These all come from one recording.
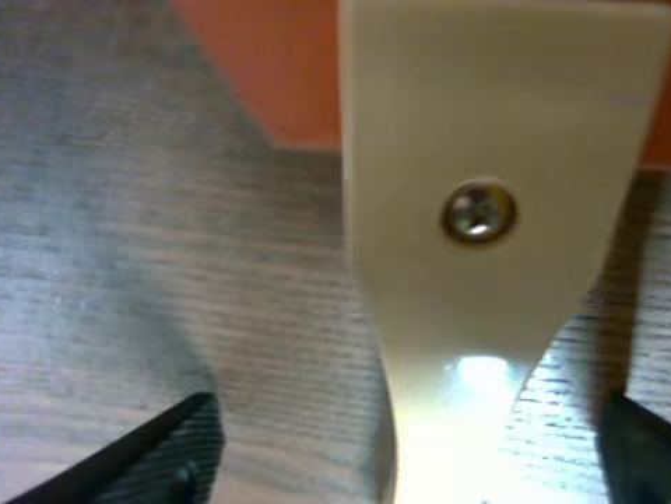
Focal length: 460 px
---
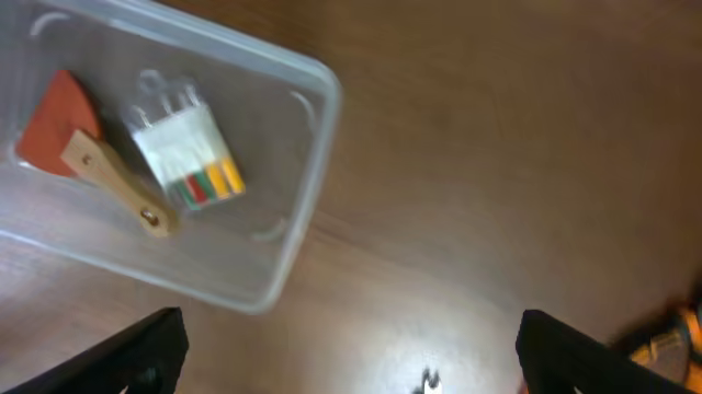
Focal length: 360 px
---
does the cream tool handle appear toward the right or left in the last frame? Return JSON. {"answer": "left"}
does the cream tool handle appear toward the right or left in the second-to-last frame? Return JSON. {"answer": "right"}
